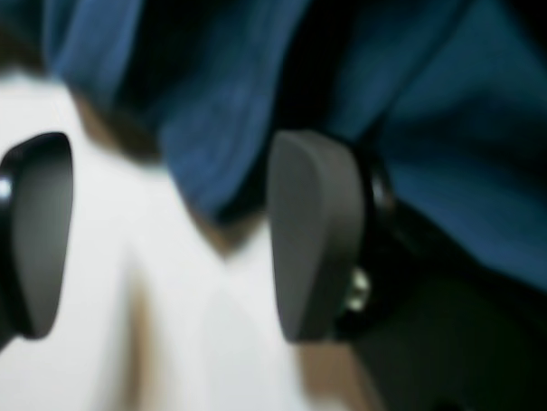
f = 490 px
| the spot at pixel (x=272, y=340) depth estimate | 13.8cm. |
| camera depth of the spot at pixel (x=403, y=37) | 12.8cm. |
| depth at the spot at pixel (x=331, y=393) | 13.3cm. |
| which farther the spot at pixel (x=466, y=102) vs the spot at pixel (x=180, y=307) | The spot at pixel (x=180, y=307). |
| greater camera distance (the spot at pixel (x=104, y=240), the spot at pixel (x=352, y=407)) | The spot at pixel (x=104, y=240). |
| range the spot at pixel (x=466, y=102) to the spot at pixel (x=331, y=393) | 7.8cm. |
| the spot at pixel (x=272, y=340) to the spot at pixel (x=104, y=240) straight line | 6.1cm. |
